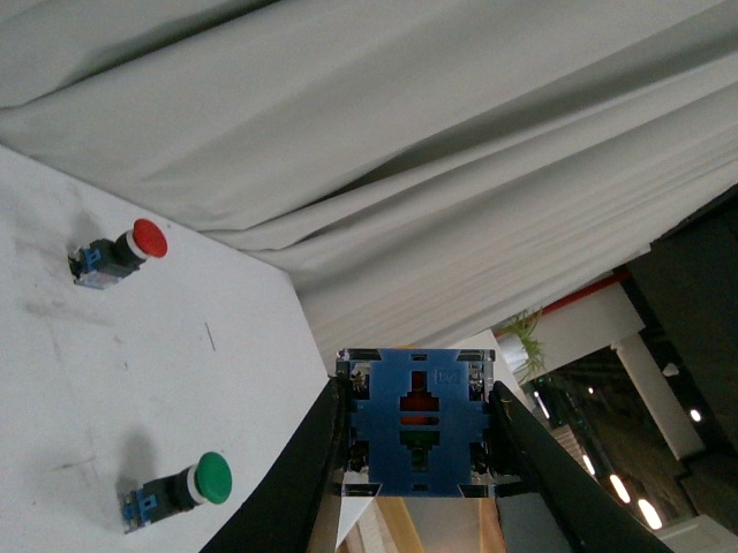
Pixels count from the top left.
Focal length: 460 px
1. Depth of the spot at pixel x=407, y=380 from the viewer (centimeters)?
The camera is separated from the spot at pixel x=407, y=380 by 9.2 centimeters.
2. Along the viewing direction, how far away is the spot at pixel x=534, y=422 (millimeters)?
The camera is separated from the spot at pixel x=534, y=422 by 84 millimeters.
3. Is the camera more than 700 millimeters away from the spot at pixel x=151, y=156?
nope
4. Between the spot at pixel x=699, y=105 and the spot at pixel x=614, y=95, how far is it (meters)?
Going straight from the spot at pixel x=614, y=95 to the spot at pixel x=699, y=105 covers 0.285 meters.
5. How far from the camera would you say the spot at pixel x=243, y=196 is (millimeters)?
The camera sees the spot at pixel x=243, y=196 at a depth of 603 millimeters.
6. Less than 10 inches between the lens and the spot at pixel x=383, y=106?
nope
